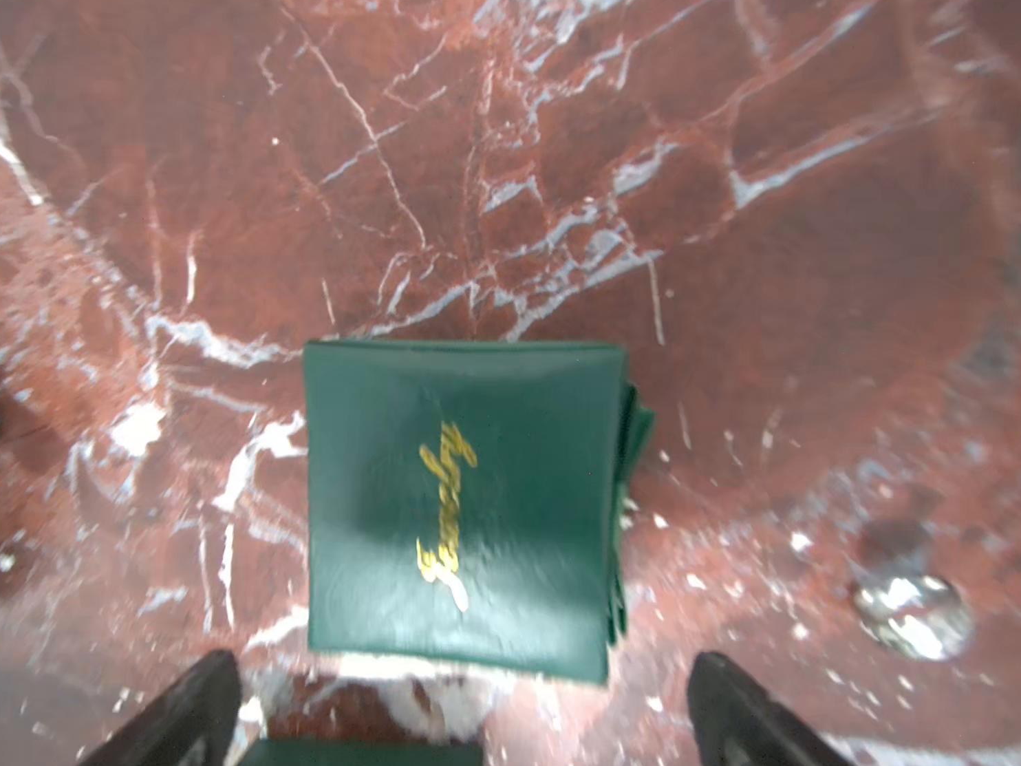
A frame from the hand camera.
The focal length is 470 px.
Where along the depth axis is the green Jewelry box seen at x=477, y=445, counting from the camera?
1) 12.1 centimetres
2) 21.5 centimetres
1) 12.1 centimetres
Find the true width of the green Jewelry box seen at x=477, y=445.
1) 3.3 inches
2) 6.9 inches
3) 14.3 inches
1) 3.3 inches
